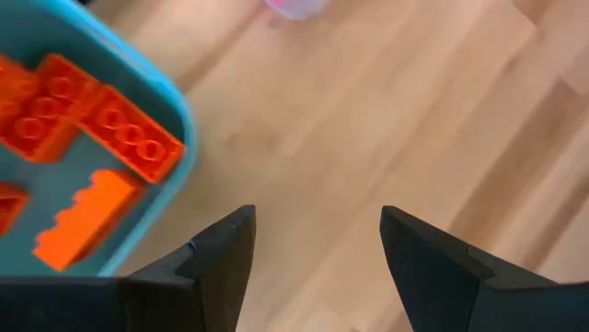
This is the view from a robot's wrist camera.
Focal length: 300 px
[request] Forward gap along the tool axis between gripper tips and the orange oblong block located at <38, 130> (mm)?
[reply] 87
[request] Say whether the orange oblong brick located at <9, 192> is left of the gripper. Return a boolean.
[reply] true
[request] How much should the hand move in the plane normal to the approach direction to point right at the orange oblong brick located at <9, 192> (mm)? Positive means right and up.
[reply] -202, -26
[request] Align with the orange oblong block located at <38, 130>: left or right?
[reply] left
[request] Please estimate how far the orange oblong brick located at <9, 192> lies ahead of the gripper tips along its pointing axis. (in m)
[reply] 0.082
